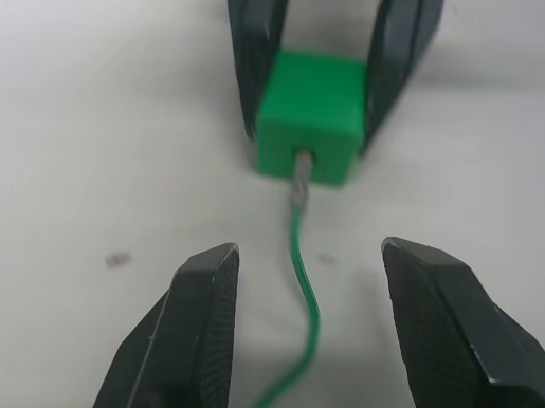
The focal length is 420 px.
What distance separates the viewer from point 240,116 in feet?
0.448

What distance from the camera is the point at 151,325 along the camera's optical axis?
70 millimetres

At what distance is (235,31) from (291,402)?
97 millimetres

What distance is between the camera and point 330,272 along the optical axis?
10.6 centimetres

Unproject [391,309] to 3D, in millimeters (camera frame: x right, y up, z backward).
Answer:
(28, -25, -97)

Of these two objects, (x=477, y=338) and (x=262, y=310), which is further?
(x=262, y=310)

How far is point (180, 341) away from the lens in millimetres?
62

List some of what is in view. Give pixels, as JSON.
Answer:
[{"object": "lace", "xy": [306, 291]}]

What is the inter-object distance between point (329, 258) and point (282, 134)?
0.117ft

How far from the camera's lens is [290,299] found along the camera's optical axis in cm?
10.1

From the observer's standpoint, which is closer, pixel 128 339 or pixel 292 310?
pixel 128 339

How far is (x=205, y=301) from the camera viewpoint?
6.8 cm

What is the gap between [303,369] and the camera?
90 mm

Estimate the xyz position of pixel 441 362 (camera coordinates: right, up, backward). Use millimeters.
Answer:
(27, -25, -65)

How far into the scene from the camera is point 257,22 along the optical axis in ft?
0.377

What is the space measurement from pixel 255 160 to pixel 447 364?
0.083 metres
